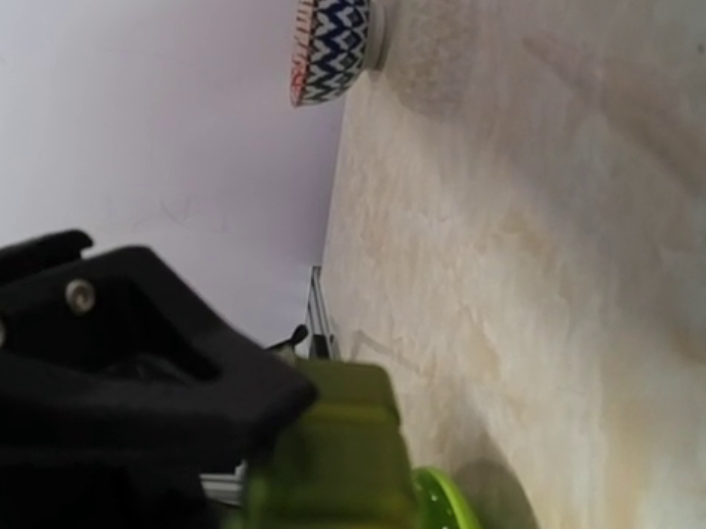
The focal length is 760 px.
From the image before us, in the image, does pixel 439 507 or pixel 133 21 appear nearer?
pixel 439 507

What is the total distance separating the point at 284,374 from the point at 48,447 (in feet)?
0.125

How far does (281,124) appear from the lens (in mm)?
729

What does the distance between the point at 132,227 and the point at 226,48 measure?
0.207 meters

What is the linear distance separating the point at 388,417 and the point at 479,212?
19.7 centimetres

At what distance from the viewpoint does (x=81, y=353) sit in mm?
141

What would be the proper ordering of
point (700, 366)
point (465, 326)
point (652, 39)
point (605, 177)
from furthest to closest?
point (465, 326) > point (605, 177) > point (652, 39) > point (700, 366)

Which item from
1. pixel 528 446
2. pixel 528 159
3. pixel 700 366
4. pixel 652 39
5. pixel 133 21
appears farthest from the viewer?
pixel 133 21

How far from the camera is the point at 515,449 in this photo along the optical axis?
0.249 meters

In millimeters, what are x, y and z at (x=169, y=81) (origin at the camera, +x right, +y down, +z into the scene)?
(-173, -174, 699)

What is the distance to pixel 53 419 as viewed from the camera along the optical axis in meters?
0.108

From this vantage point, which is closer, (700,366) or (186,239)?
(700,366)

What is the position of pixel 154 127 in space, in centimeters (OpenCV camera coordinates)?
(-19.1, -13.2, 71.6)

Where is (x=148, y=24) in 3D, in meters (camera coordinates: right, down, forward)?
(-0.188, -0.223, 0.674)

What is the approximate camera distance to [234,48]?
69.3 centimetres

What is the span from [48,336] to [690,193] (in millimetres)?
139

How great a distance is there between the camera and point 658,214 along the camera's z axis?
17.7 centimetres

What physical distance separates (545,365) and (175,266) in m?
0.602

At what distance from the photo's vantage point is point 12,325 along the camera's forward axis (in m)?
0.132

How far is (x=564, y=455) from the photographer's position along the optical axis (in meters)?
0.214

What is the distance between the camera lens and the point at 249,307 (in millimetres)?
808

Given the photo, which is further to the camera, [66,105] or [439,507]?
[66,105]

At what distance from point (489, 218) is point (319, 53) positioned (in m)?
0.242
